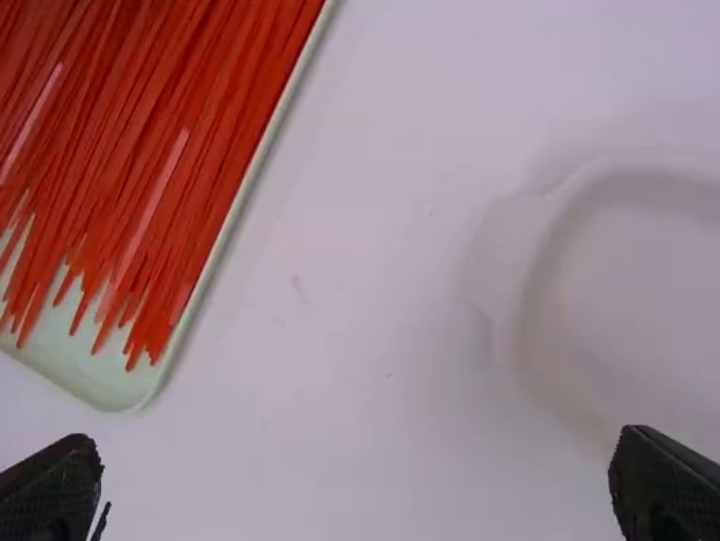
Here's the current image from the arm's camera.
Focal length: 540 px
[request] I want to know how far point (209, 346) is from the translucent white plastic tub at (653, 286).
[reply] 24.7 centimetres
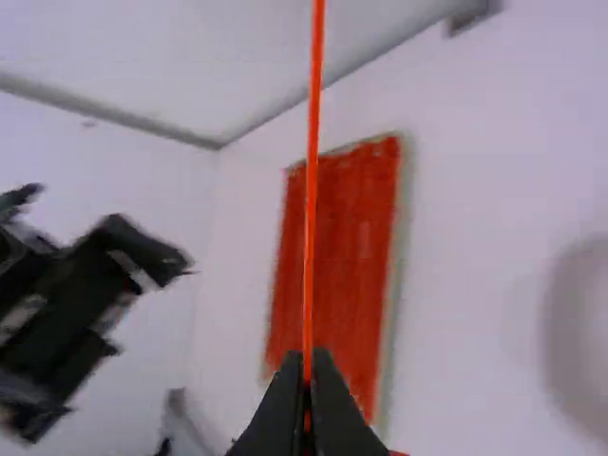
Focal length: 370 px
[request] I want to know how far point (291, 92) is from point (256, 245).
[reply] 29.9 centimetres
